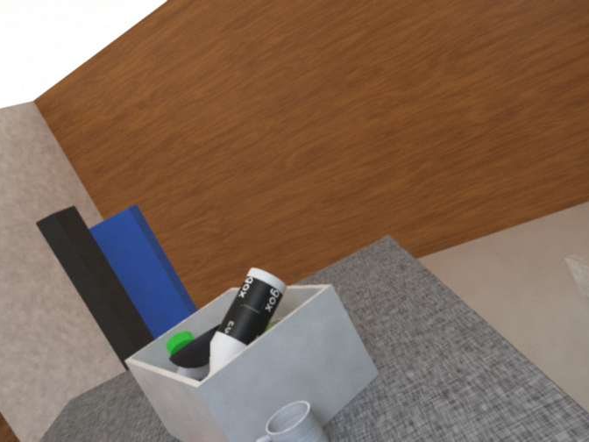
Relative to the camera, is the bottle seen at (246, 316) farther off than the spot at pixel (168, 421)?
a. Yes
b. No
b
Say which is nearer to the lens: the spot at pixel (91, 248) or the spot at pixel (322, 345).
a. the spot at pixel (322, 345)
b. the spot at pixel (91, 248)
a
Along the viewing direction, how far away is the spot at pixel (219, 409)?
a. 783 millimeters
b. 1295 millimeters
a
So how far away from us is the spot at pixel (232, 310) in this picture?
a. 876 millimeters
b. 205 millimeters
c. 333 millimeters
d. 540 millimeters
a
